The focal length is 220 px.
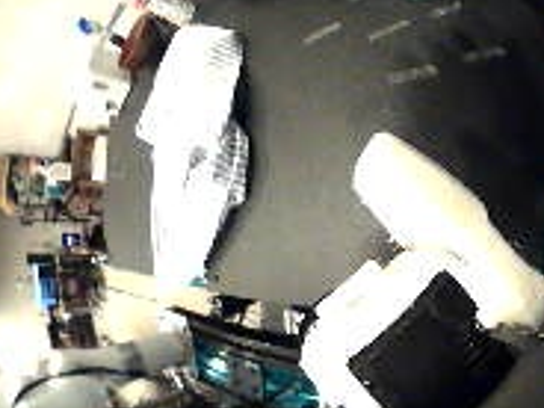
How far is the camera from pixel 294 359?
1.128 feet

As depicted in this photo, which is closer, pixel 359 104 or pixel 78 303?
pixel 359 104

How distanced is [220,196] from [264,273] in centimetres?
11.2

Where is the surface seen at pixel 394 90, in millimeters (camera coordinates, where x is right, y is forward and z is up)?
(125, 191, 109)

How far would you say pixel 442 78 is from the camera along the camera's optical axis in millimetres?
162

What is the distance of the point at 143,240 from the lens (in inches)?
19.11

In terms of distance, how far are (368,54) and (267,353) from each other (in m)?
0.477

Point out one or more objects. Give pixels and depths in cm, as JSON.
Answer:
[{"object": "dark bench", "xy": [371, 122], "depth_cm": 20.7}, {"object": "cloth", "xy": [193, 152], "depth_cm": 28.5}]

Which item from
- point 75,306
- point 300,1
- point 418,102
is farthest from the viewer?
point 75,306

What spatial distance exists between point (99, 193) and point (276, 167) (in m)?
1.601

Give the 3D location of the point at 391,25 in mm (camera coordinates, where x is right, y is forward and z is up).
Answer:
(140, 184, 192)

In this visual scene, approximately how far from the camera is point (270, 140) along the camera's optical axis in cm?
28.0

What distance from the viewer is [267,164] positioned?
0.282m

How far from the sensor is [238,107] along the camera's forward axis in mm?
319

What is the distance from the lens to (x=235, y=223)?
314 millimetres

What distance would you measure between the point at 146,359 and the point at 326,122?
55.8 centimetres

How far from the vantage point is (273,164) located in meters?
0.277

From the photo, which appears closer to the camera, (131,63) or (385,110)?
(385,110)
